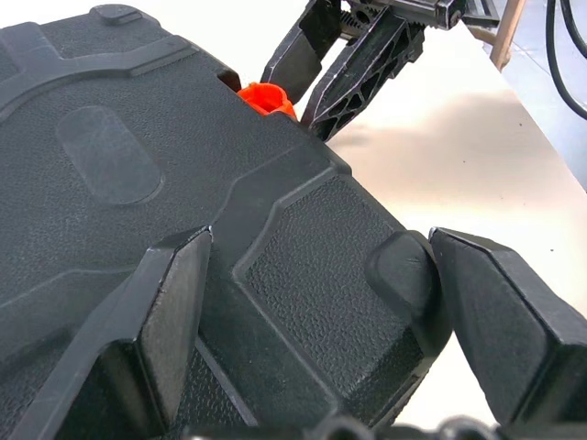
Which has more distance from the camera: the spot at pixel column 426, row 357 or the spot at pixel column 153, row 185? Reply in plain English.

The spot at pixel column 153, row 185, I'd say.

Nearer to camera: the spot at pixel column 289, row 70, or the spot at pixel column 495, row 368? Reply in plain English.

Looks like the spot at pixel column 495, row 368.

What's the camera's distance to the spot at pixel column 70, row 314? Reply in plain English.

95 millimetres.

How far away does the spot at pixel column 253, row 105 sit from the point where this was shot? Reply in plain English.

I'd say 153 millimetres.

From the viewpoint of this shot, is the spot at pixel column 17, row 68 under 300 millimetres away?

yes

How far is the spot at pixel column 289, row 70 away from the spot at pixel column 253, row 105? Reply in plain English.

Around 44 millimetres, point to point.

Find the real distance, not the image one, between the spot at pixel column 70, row 314 and the spot at pixel column 153, row 185. Reply in plain English.

Around 49 millimetres, point to point.

How far is the spot at pixel column 17, row 68 to the spot at pixel column 426, row 357? Reply in plain English.

They're about 203 millimetres apart.

